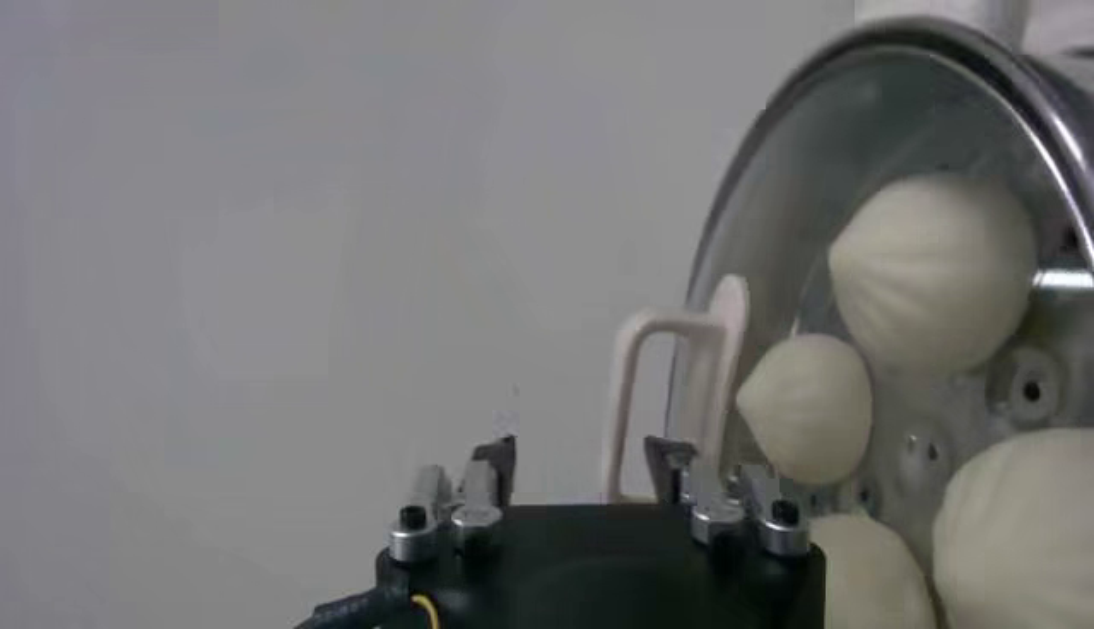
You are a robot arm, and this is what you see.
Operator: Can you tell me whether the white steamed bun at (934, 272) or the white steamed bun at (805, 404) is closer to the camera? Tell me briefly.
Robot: Pretty sure it's the white steamed bun at (934, 272).
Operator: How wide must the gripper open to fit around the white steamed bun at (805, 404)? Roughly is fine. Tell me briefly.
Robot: It's about 61 mm across.
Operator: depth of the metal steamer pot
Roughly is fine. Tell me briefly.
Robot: The camera is 243 mm from the metal steamer pot.
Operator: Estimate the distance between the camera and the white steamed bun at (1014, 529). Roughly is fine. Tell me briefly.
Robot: 142 mm, roughly.
